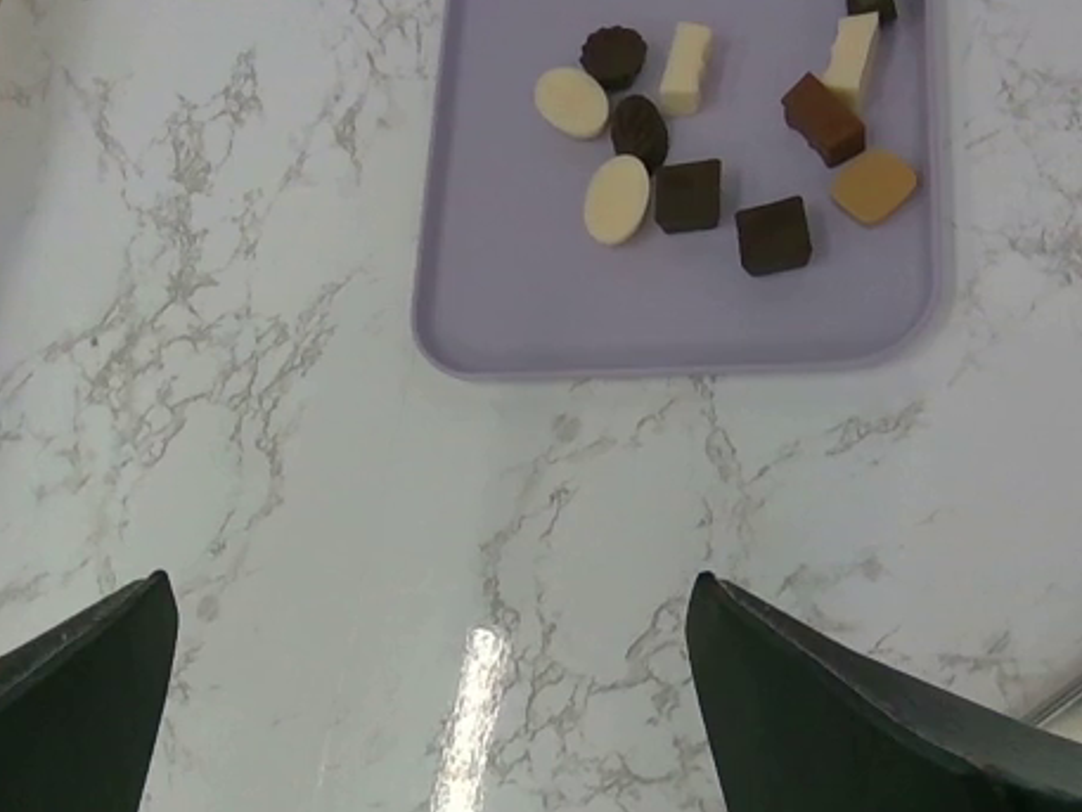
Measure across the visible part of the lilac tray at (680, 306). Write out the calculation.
Physical size ≈ 22.6 cm
Edges: (432, 140), (941, 140)
Size in pixels = 941 - 432 = 509 px
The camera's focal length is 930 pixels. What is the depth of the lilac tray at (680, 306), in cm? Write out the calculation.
Depth = focal length * physical size / size in pixels = 930 * 22.6 / 509 = 41.3 cm
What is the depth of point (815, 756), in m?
0.099
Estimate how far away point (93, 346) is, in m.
0.522
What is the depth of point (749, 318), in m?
0.383
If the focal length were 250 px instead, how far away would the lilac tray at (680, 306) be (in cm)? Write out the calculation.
Depth = focal length * physical size / size in pixels = 250 * 22.6 / 509 = 11.1 cm
